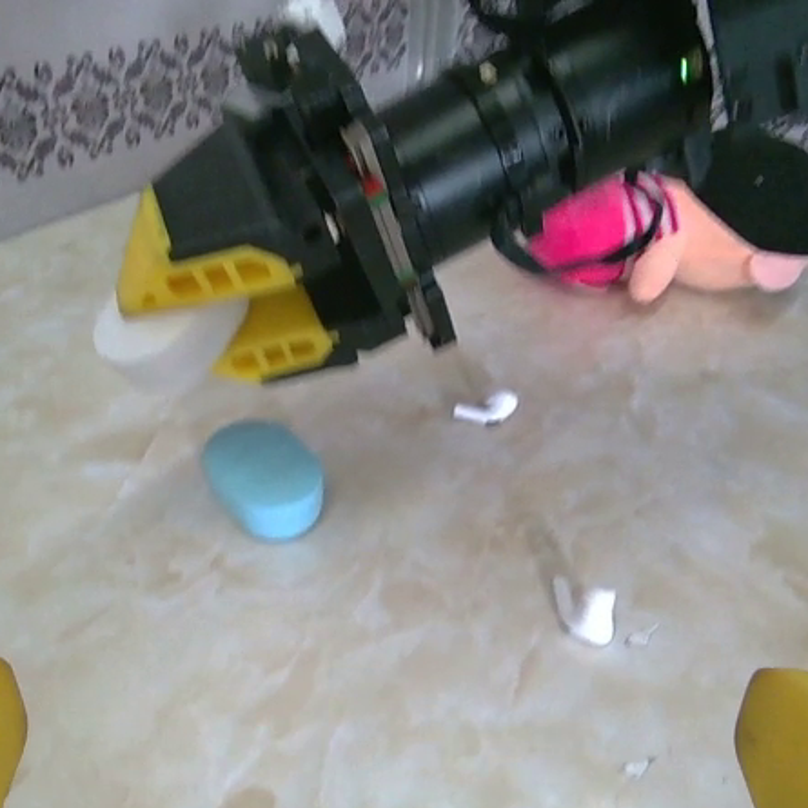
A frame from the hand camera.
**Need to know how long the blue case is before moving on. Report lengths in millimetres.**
Roughly 61 mm.

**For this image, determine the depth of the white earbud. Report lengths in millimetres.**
Roughly 364 mm.

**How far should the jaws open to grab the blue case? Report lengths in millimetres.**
Roughly 43 mm.

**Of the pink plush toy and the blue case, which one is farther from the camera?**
The pink plush toy.

